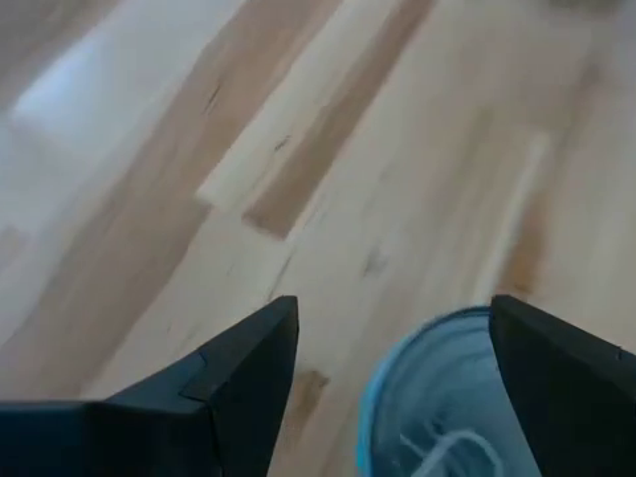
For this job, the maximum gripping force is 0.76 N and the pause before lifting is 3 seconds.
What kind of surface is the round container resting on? A wooden surface
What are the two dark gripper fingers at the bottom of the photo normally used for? They are normally used for grasping and holding objects.
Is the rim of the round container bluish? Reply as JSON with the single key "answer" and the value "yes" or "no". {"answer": "yes"}
How far into the scene is the blue-walled tin at (398,399), counting from the camera, in inches? approximately 6.1 inches
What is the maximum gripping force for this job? The maximum gripping force is 0.76 N.
